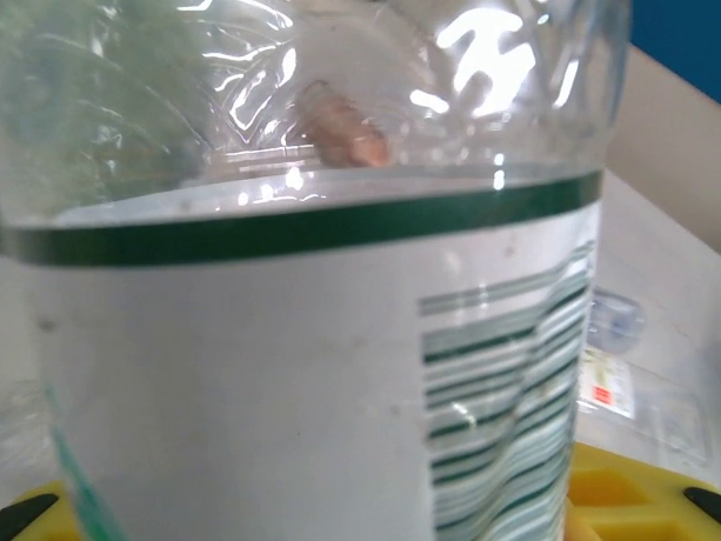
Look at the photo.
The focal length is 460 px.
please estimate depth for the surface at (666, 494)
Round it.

0.06m

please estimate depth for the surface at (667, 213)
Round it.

0.67m

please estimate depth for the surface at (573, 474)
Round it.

0.07m

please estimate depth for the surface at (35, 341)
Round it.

0.29m

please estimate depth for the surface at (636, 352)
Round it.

0.45m

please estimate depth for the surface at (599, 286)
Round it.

0.49m

